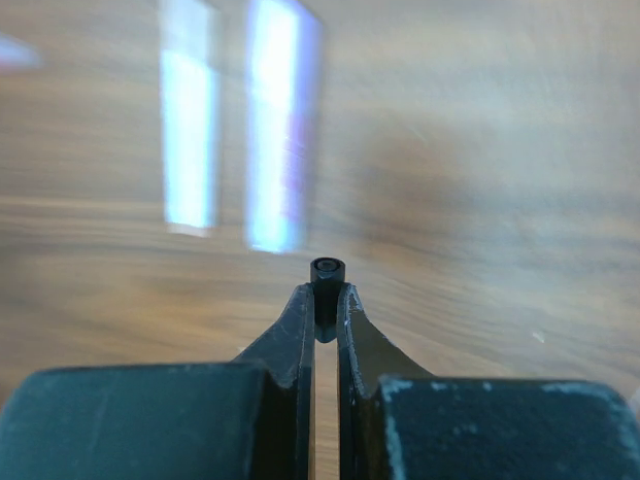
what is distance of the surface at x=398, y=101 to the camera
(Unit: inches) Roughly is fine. About 8 in.
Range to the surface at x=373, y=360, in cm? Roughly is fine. Estimated at 8 cm.
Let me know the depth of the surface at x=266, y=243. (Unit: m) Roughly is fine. That's 0.24 m.
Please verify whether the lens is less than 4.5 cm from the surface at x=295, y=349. no
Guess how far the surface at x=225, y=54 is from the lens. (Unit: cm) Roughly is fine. Close to 22 cm.
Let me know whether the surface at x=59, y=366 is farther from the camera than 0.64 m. no
